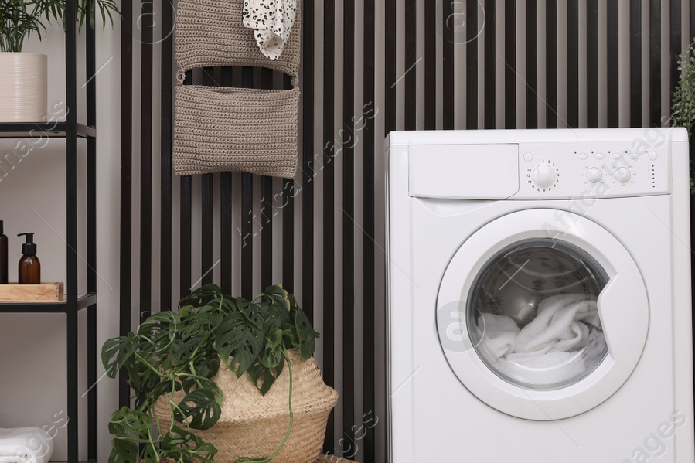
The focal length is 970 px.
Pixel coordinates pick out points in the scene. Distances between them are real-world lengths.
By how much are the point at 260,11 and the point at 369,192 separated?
58 cm

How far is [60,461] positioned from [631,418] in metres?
1.49

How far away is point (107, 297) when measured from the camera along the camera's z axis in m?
2.68

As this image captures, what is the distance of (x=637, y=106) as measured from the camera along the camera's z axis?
8.89 feet

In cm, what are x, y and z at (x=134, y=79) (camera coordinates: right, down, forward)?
(-59, -42, 265)

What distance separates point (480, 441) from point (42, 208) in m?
1.34

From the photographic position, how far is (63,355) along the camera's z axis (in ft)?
8.78

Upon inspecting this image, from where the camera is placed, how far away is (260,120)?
101 inches

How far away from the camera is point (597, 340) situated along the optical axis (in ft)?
7.49

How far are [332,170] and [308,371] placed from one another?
2.00ft

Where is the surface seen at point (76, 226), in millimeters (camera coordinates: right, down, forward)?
(-687, -14, 2438)

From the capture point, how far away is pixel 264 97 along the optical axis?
257cm

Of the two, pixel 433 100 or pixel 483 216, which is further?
pixel 433 100

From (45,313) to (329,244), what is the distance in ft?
2.59

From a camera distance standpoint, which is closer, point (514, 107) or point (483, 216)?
point (483, 216)

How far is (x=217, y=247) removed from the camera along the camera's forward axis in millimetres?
2686

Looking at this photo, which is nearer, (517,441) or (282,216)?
(517,441)

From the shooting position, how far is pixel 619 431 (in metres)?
2.26

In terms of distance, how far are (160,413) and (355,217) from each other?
774 mm

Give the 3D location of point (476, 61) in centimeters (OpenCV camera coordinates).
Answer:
(36, -47, 268)

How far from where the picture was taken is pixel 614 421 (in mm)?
2258
